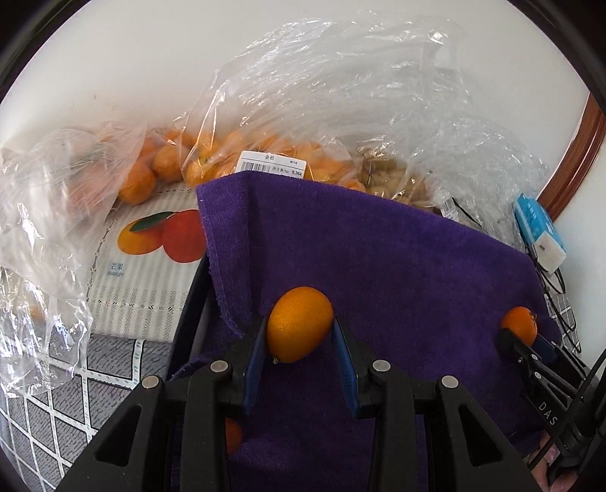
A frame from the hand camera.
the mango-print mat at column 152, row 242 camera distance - 0.155 m
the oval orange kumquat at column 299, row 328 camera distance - 0.104 m
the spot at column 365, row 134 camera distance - 0.202 m
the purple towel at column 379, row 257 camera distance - 0.171 m
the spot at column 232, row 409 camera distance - 0.062 m
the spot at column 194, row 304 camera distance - 0.104 m
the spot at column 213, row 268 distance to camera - 0.115 m
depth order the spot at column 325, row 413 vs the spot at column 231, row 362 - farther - the spot at column 325, row 413
